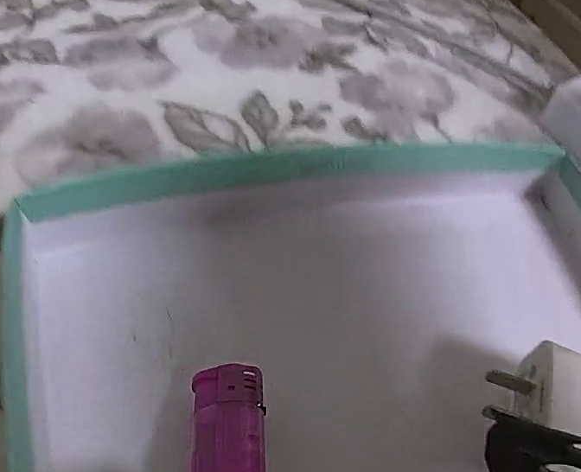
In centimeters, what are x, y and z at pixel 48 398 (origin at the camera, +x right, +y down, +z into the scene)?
(-7.4, 4.8, 14.6)

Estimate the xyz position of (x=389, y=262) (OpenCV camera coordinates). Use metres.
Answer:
(0.037, 0.009, 0.198)

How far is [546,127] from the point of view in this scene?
0.938 ft

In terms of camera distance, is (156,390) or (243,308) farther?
(243,308)

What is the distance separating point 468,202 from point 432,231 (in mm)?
29

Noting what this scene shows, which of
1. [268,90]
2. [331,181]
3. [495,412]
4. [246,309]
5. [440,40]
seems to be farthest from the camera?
[440,40]

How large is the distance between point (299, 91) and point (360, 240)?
0.10 metres

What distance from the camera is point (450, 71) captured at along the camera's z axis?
30.3cm

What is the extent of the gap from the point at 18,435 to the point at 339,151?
0.14 m

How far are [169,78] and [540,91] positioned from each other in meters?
0.23

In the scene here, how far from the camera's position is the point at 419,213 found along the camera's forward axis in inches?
8.55

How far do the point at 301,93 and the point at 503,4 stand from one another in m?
0.27

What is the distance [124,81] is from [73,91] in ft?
0.08

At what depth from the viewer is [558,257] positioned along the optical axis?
0.22m

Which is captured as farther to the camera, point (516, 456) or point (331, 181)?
point (331, 181)

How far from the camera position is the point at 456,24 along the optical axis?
353mm

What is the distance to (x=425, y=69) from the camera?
0.30 metres

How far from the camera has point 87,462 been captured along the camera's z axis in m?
0.14

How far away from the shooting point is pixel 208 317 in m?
0.17

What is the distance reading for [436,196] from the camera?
0.734 feet

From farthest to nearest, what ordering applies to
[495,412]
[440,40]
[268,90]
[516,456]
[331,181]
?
[440,40]
[268,90]
[331,181]
[495,412]
[516,456]

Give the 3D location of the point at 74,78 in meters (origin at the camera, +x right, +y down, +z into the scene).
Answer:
(-0.104, -0.086, 0.249)

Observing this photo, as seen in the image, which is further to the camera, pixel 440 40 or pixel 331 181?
pixel 440 40
